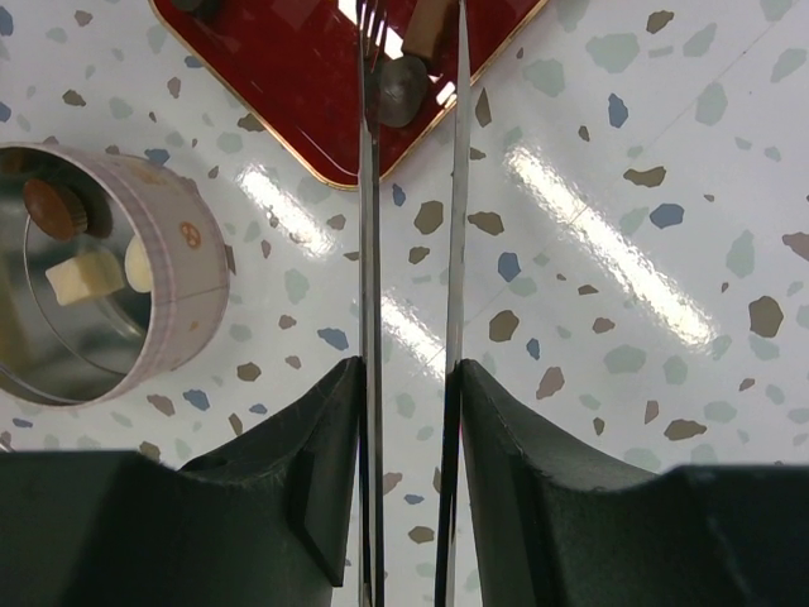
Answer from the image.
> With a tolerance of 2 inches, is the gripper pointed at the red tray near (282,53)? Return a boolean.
false
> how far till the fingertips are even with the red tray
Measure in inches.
7.5 inches
